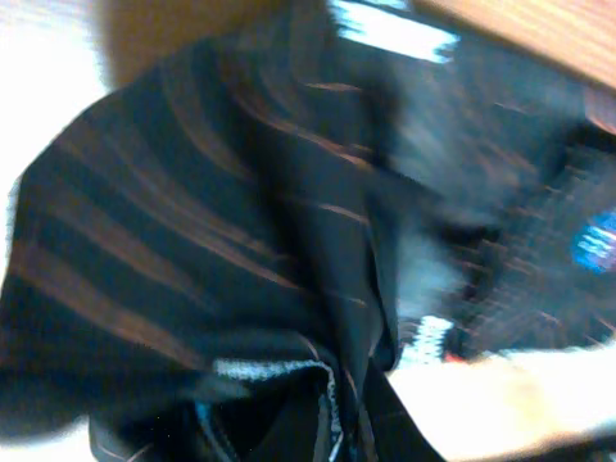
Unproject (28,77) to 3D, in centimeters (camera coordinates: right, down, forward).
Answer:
(-8.4, -4.7, 13.3)

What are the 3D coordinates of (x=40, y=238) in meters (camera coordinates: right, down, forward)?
(-0.098, 0.003, 0.161)

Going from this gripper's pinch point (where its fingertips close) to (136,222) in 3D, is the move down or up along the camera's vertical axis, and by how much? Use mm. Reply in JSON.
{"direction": "up", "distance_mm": 37}

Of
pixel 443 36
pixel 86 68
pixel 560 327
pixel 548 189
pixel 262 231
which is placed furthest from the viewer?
pixel 560 327

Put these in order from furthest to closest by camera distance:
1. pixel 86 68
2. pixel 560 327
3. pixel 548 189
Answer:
pixel 560 327 → pixel 548 189 → pixel 86 68

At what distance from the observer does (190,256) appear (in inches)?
7.15

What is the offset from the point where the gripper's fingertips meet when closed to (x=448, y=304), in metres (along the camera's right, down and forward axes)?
(0.080, 0.012, 0.156)

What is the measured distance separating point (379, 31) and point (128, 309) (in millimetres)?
148

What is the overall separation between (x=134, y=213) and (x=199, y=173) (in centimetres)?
3.0

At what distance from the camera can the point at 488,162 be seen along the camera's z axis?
197 mm

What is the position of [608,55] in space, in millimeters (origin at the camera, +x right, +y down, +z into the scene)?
(147, -86, 190)

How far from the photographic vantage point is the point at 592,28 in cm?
18.0

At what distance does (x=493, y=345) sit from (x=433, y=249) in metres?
0.116

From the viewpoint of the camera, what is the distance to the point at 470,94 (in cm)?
17.5

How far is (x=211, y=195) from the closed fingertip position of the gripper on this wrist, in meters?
0.104

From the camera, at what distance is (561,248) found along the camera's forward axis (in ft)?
0.806

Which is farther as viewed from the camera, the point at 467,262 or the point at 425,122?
the point at 467,262

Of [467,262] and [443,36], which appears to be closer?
[443,36]

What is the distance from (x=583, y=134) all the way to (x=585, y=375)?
11.53 inches

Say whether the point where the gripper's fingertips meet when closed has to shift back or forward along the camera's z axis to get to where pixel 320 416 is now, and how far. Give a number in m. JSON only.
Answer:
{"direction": "back", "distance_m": 0.025}

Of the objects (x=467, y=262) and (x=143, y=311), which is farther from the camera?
(x=467, y=262)

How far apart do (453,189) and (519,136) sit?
0.040 meters

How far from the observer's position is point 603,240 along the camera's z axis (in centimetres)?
24.8

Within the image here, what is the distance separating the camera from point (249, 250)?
0.187m

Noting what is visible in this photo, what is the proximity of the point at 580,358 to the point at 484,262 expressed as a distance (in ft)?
0.705

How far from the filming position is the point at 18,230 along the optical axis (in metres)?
0.157

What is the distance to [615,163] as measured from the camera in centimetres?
22.3
